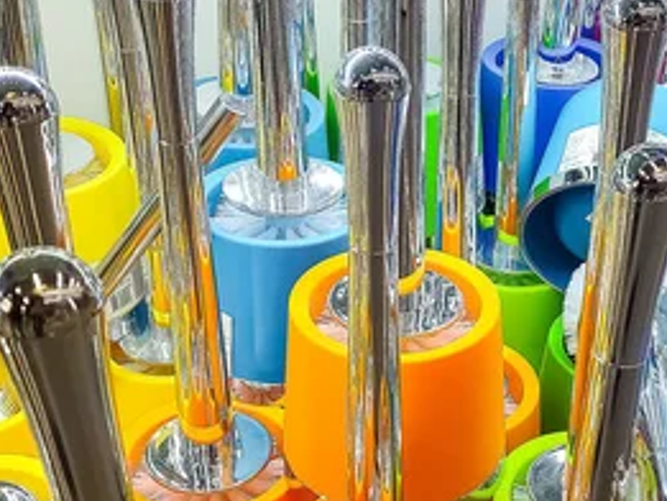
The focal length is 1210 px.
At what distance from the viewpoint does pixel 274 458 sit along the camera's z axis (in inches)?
15.0

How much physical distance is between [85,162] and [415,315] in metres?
0.15

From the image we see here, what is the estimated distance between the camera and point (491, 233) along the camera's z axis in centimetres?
46

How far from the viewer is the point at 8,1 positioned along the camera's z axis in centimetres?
41

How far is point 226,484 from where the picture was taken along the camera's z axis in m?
0.37

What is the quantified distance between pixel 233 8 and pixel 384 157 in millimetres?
191

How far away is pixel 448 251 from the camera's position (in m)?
0.42

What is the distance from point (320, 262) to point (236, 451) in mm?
64

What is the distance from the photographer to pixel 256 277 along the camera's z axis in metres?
0.39

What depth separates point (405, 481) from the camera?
1.09 ft

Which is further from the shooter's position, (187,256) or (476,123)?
(476,123)

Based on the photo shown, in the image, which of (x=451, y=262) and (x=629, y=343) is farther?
(x=451, y=262)

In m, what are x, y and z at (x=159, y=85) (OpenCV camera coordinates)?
(-0.04, -0.04, 0.30)

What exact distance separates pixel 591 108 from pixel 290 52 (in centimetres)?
12

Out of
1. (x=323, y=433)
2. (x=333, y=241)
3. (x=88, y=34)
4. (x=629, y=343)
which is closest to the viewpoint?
(x=629, y=343)

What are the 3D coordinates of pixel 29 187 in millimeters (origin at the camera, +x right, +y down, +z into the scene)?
(-67, -14, 281)

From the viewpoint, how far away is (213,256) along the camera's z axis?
1.20 feet

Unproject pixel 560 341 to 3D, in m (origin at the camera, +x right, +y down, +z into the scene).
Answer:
(0.08, 0.03, 0.42)

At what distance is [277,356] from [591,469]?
169 mm

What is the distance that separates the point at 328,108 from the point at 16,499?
0.69ft

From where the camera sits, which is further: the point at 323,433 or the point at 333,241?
the point at 333,241

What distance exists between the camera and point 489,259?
45cm

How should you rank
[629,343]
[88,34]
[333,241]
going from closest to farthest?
[629,343] < [333,241] < [88,34]
